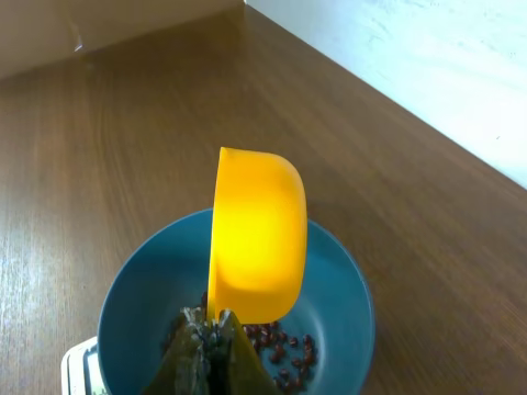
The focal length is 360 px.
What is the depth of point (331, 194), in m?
0.407
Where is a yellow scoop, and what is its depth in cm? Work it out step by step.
Pixel: (259, 214)
Edge pixels: (212, 234), (306, 240)
Size in pixels = √((306 − 212)² + (240 − 234)²) = 94 px
Actual size ≈ 3.1 cm
Distance = focal length × actual size ÷ size in pixels = 360 × 3.1 ÷ 94 = 11.9 cm
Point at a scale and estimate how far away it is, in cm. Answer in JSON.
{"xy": [81, 377], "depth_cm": 29.1}
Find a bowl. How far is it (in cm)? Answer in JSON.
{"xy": [159, 284], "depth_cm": 27.9}
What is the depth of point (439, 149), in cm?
43.0
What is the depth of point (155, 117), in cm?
58.6
